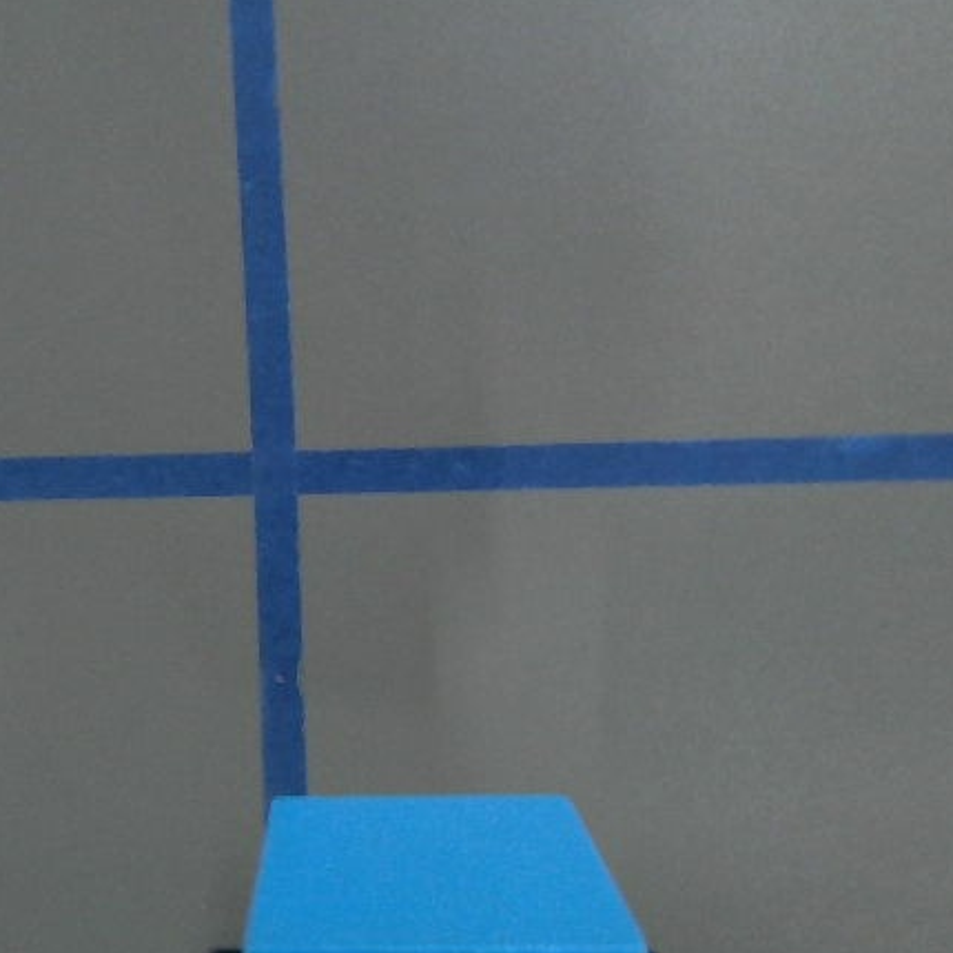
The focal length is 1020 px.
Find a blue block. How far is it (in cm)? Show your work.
Location: (455, 885)
Endpoints: (255, 887), (617, 887)
Span in the image = 617 - 255 = 362 px
Physical span ≈ 4.7 cm
Distance from the camera = focal length × physical span / span in the image = 1020 × 4.7 / 362 = 13.2 cm
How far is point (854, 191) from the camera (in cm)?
21.9
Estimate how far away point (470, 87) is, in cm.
22.6
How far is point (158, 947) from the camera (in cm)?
23.7
